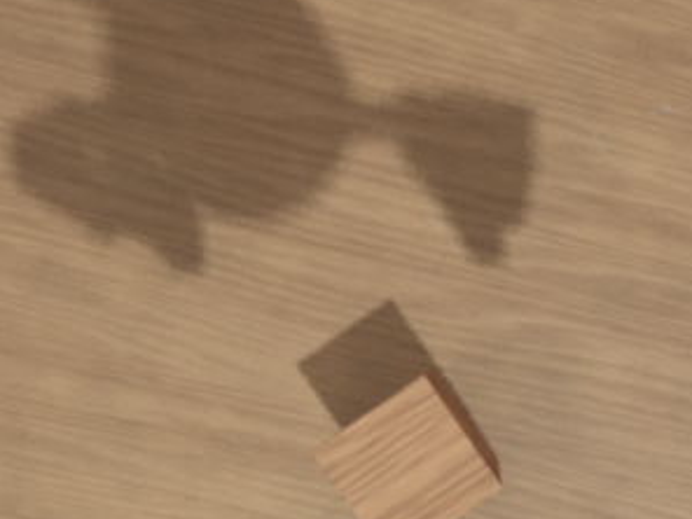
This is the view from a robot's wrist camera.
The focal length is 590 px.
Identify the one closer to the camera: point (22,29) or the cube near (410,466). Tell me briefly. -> The cube near (410,466) is the nearer one.
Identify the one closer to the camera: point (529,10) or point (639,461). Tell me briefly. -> Point (639,461) is the nearer one.
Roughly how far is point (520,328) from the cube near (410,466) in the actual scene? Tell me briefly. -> They're about 7.6 cm apart.
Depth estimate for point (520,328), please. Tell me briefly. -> Estimated at 23.0 cm.
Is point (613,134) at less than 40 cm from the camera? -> Yes
